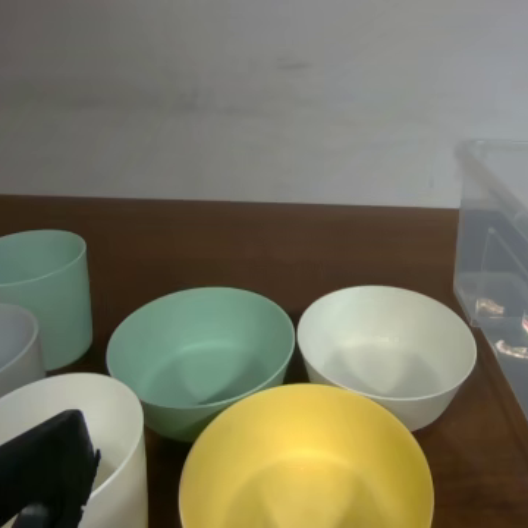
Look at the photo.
Operator: Find the gripper-frame vertical offset from the pointing axis to the yellow bowl at (x=305, y=461). Report lengths in cm.
Robot: 15.7 down
Operator: Could you tell me how far to the left or right the white bowl at (x=387, y=346) is from the fingers? Report lengths in cm.
Robot: 5.0 to the right
Operator: The gripper must shift which way to line up with the yellow bowl at (x=305, y=461), left or right?
Robot: left
Operator: From the tips of the fingers, how far forward along the approach axis is the yellow bowl at (x=305, y=461)? Report lengths in cm. Digits only.
Robot: 13.2
Operator: After going 60 cm forward, am I still short of the white bowl at (x=387, y=346)?
Robot: No.
